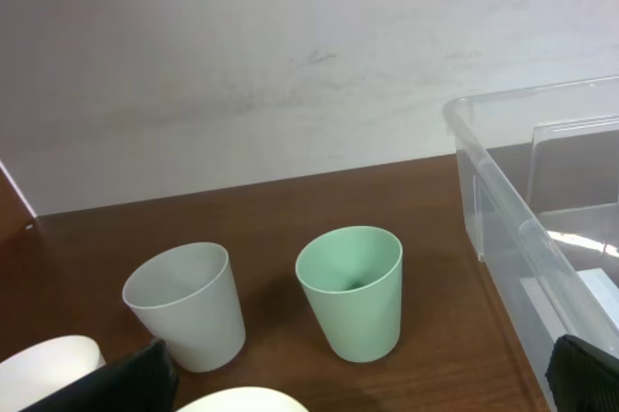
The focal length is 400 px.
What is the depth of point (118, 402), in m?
0.074
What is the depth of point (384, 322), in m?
0.281
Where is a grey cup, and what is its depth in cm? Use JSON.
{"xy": [190, 303], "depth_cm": 26.9}
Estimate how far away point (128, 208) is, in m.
0.635
